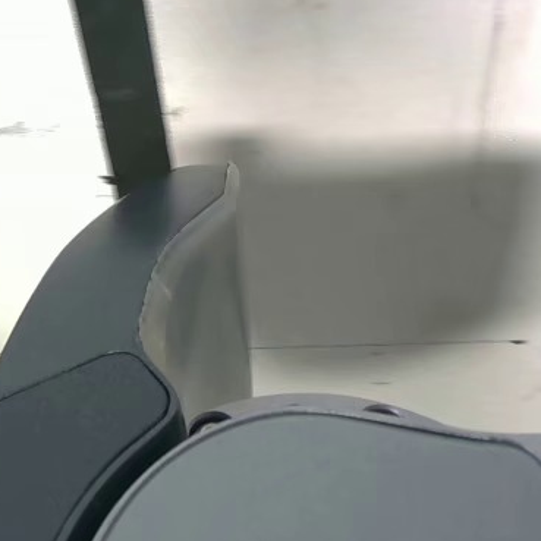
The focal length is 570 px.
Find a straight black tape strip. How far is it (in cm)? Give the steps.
Location: (115, 44)
Edges: (83, 52), (149, 39)
Apparent span = sqrt((149 - 83)**2 + (52 - 39)**2) = 67 px
Physical span ~ 1.9 cm
Depth = focal length * physical span / apparent span = 570 * 1.9 / 67 = 16.2 cm
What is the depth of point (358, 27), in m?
0.151
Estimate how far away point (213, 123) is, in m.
0.167
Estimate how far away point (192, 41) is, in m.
0.154
